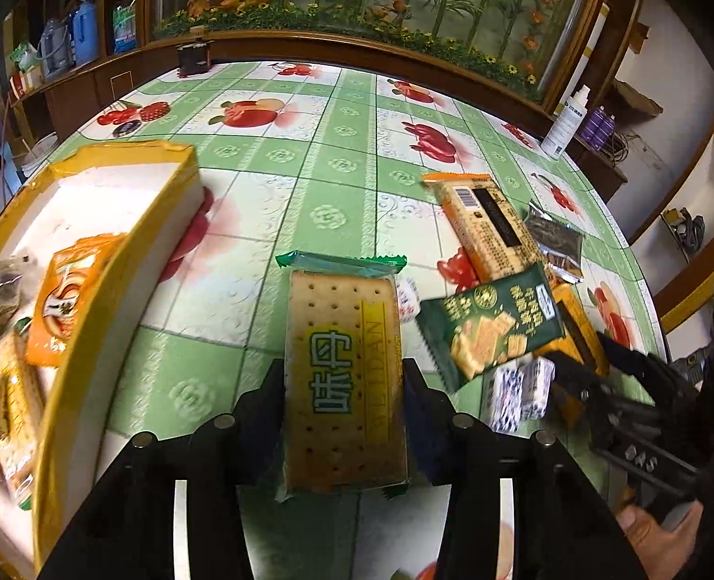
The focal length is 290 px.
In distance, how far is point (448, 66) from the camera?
32.74 inches

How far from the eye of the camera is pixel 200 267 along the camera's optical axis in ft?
0.480

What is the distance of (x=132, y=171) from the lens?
0.145m

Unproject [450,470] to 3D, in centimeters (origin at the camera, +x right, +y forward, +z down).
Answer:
(2.7, 6.7, 5.0)

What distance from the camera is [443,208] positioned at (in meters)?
0.217

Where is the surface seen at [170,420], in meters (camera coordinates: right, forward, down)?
(-0.083, 0.101, 0.059)

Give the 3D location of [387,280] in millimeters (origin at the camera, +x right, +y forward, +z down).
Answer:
(13, 128, -4)

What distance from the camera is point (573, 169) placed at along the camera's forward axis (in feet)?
1.345

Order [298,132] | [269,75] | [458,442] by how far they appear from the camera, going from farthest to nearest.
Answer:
[269,75] > [298,132] > [458,442]

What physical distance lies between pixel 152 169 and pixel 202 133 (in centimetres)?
10.4

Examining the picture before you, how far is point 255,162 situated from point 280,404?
18.9 centimetres

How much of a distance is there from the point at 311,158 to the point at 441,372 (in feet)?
0.623

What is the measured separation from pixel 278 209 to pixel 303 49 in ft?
3.450

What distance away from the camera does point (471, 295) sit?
15.0cm

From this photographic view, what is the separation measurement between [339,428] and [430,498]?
6.4cm

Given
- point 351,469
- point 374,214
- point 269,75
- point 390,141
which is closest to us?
point 351,469

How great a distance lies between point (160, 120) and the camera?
0.228 m

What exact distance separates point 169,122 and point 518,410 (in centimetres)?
39.3

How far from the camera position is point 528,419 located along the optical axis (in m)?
0.138

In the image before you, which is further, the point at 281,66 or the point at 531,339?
the point at 281,66

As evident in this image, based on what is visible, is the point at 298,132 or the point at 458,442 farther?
the point at 298,132

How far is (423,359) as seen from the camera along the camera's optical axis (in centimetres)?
14.6

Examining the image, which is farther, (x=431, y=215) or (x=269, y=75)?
(x=269, y=75)
